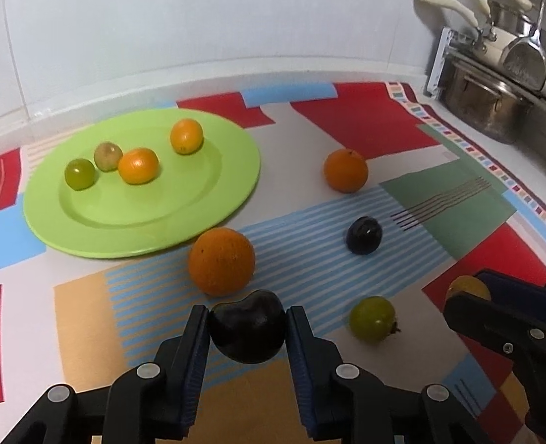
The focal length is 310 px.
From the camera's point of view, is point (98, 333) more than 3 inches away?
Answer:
Yes.
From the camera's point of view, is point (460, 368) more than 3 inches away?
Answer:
Yes.
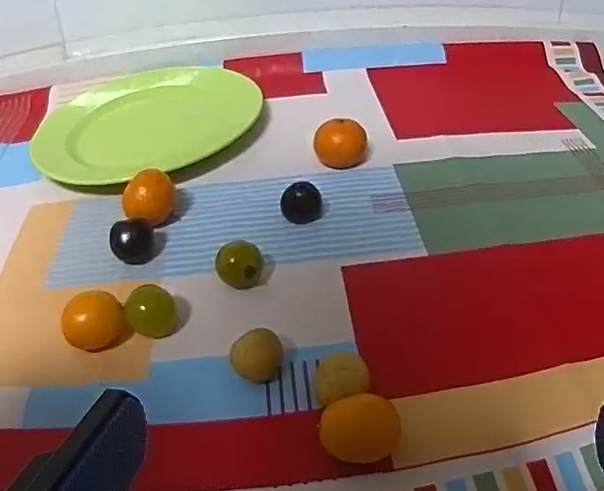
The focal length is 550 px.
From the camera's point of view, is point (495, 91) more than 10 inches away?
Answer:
Yes.
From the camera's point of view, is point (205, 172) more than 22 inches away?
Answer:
No.
